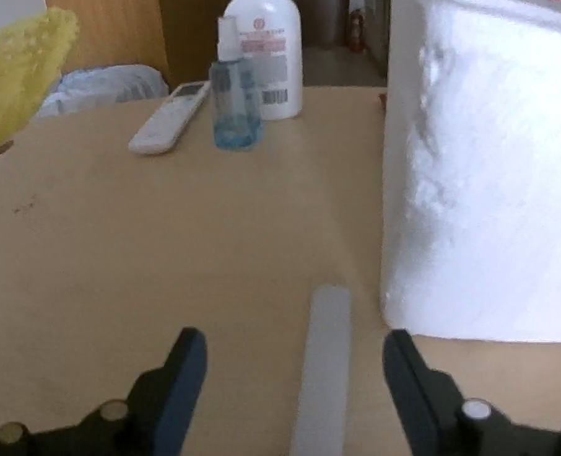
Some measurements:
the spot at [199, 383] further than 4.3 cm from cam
yes
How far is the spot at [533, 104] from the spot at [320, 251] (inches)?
I'd say 6.6 in.
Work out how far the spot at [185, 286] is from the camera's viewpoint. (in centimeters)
Close to 22.9 cm.
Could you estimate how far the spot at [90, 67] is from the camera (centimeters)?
About 152.1 cm.
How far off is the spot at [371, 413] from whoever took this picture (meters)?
The camera is 0.158 m from the spot at [371, 413].
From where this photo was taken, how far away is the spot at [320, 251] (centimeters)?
The spot at [320, 251] sits about 24.6 cm away.
